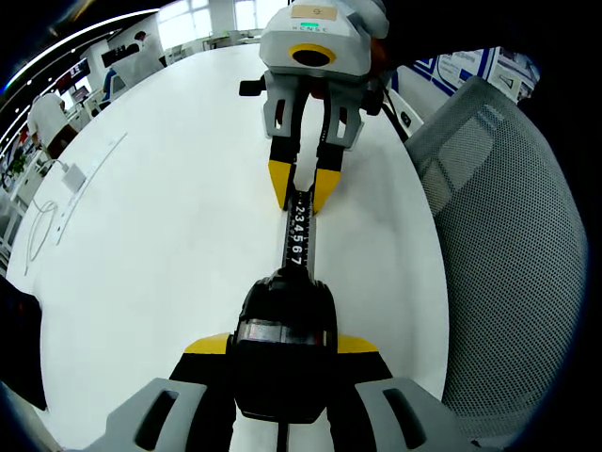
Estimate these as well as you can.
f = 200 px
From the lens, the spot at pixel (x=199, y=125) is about 11.0 inches away.
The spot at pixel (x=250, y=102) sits 12.5 inches from the camera.
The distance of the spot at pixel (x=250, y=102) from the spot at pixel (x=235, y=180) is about 8.9 inches.
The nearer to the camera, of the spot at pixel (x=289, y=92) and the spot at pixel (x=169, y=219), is the spot at pixel (x=289, y=92).
